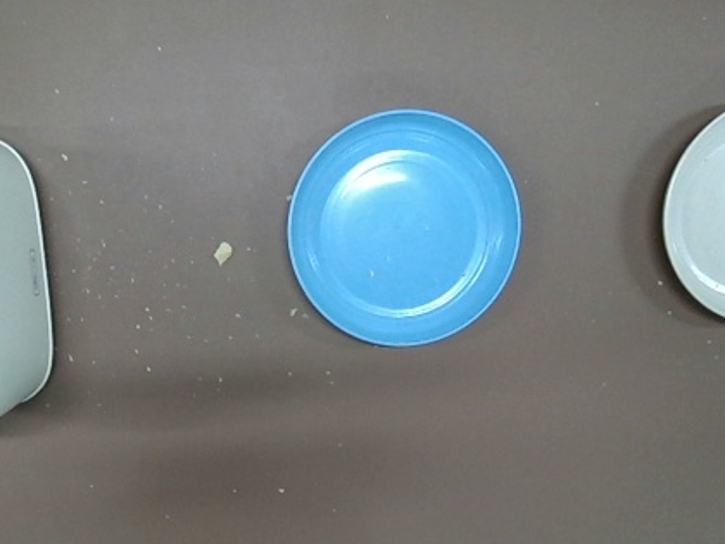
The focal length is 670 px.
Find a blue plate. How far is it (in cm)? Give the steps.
Pixel: (404, 223)
Endpoints: (404, 111), (404, 344)
Size in pixels = 344 - 111 = 233 px
Physical size ≈ 19.8 cm
Distance from the camera = focal length × physical size / size in pixels = 670 × 19.8 / 233 = 56.9 cm
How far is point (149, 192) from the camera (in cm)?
58.0
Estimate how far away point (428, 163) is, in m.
0.570
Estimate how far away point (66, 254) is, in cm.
58.7
